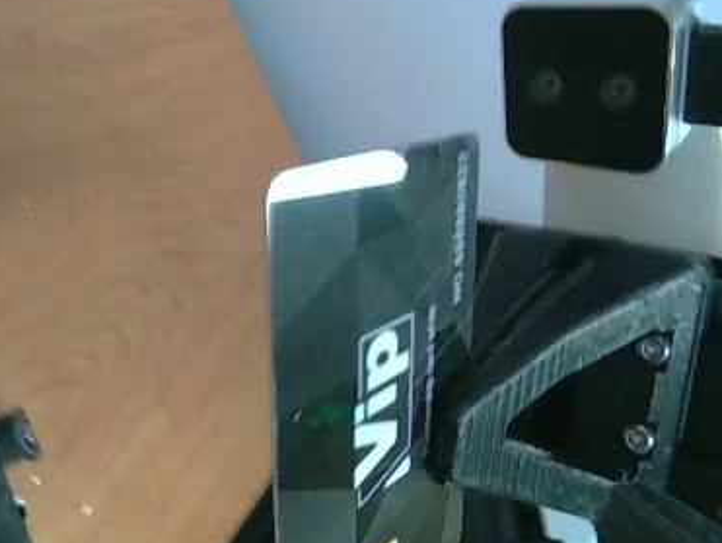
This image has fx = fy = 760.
[request] How far into the scene is pixel (388, 298), counting from the camera?
A) 0.989 m
B) 0.246 m
C) 0.123 m
D) 0.493 m
[reply] C
[request] Find which of pixel (331, 302) and pixel (413, 100) lies farther from the camera.
A) pixel (413, 100)
B) pixel (331, 302)
[reply] A
[request] Please give distance of pixel (413, 100) from pixel (473, 146).
A) 0.615 m
B) 0.392 m
[reply] A
[request] Now find how far pixel (475, 296) is from pixel (331, 302).
A) 0.497 m
B) 0.256 m
C) 0.132 m
D) 0.068 m
[reply] D
[request] Quick one: pixel (475, 296) or pixel (473, 146), which is farther out from the camera?
A) pixel (475, 296)
B) pixel (473, 146)
[reply] A
[request] Tell me the distance between pixel (117, 450) and pixel (388, 298).
A) 0.581 m
B) 0.313 m
[reply] B
